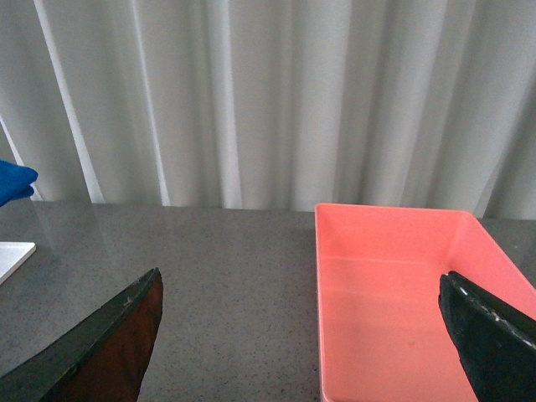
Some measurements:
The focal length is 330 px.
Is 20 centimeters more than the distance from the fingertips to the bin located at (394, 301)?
No
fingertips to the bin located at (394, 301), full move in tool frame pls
17.3 centimeters to the right / 29.3 centimeters down / 27.1 centimeters forward
